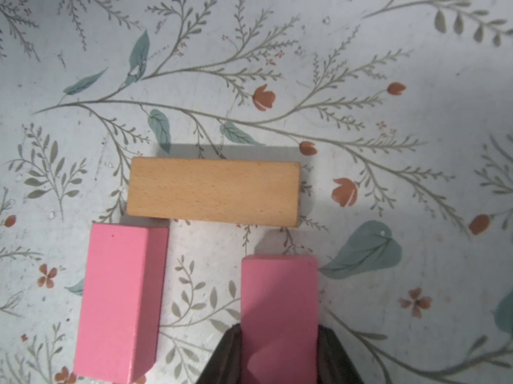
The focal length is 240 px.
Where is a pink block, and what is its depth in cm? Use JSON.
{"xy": [280, 292], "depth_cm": 8.2}
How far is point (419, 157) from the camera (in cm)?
9.8
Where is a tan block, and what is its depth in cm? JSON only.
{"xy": [214, 192], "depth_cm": 9.7}
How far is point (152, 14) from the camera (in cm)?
12.6
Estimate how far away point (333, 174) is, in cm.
10.3
